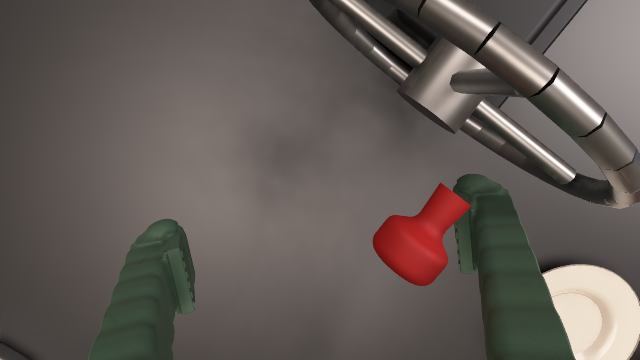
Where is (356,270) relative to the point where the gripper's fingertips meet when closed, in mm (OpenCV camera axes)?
(30, 48, 127)

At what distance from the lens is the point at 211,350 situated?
37.5 centimetres

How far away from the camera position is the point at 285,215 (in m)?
0.35

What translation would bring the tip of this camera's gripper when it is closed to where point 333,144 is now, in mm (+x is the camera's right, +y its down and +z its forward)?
(10, -56, 103)

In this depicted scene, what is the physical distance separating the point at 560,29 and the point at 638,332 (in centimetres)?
26.2

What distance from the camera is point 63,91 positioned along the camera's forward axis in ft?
1.07

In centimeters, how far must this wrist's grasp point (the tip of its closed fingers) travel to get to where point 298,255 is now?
13.0

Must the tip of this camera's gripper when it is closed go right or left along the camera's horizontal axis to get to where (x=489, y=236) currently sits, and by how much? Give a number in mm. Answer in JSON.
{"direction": "right", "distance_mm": 62}

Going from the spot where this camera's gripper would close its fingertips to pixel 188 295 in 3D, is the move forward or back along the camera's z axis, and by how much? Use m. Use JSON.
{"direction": "back", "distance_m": 0.036}

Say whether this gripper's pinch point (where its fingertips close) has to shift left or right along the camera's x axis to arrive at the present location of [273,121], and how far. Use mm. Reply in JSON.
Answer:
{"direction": "left", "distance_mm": 37}

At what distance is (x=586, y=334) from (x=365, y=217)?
0.22 metres

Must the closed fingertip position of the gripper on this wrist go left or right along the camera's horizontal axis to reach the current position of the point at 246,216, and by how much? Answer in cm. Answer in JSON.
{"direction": "left", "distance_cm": 6.1}

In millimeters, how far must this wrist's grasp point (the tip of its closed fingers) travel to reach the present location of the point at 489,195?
88

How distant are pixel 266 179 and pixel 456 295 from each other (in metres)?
0.19

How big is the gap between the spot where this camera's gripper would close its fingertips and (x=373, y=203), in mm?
122

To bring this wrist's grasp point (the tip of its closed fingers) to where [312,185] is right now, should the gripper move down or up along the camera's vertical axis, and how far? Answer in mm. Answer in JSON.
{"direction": "up", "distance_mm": 24}

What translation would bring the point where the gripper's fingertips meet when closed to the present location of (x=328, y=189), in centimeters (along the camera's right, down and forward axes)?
(0.6, -2.0, 11.1)

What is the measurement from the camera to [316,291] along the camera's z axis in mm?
363

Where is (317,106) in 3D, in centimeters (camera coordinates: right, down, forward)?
(-0.2, -5.7, 32.9)

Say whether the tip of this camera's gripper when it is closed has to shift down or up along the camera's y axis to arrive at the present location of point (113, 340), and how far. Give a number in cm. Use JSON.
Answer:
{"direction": "down", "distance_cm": 1.9}
